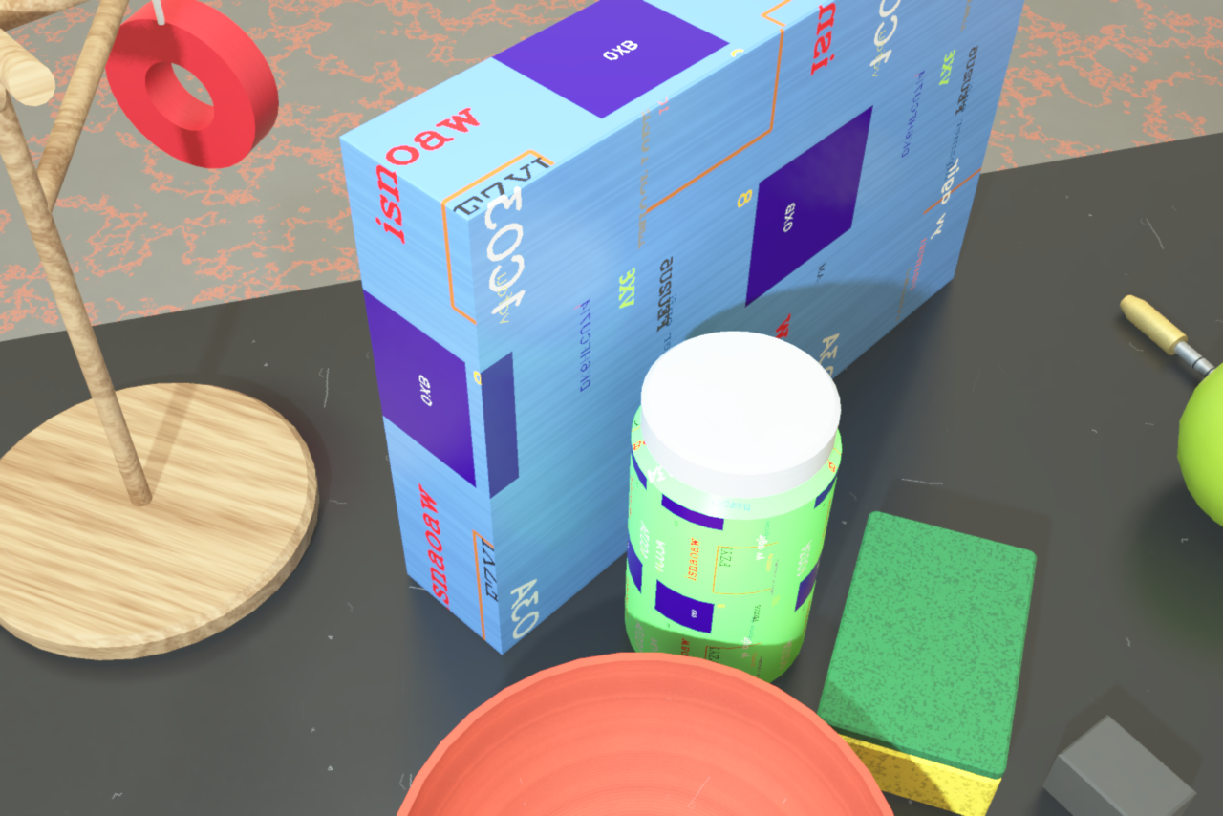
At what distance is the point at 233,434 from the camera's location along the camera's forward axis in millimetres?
563

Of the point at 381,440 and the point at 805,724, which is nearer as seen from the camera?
the point at 805,724

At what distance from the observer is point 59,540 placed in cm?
52.3

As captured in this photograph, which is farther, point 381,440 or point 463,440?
point 381,440

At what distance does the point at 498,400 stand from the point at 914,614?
0.174 meters

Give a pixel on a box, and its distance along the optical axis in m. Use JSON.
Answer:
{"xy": [642, 247], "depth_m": 0.431}

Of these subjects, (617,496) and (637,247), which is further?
(617,496)

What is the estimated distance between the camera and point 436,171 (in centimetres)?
37.2

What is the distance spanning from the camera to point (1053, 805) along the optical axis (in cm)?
46.7

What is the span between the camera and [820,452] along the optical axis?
41.4cm

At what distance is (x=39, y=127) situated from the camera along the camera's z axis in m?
2.117

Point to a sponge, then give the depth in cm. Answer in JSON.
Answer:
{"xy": [931, 660], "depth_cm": 46.7}

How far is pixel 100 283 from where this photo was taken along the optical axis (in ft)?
6.118

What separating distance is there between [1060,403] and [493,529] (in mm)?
284

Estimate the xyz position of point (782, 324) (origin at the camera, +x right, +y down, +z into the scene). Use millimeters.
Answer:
(68, -33, 539)

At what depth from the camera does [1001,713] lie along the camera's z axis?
45.3 cm

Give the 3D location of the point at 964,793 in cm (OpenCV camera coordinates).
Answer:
(11.8, 12.9, 45.3)

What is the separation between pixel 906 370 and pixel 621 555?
168mm

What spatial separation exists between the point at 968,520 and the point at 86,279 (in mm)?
1592
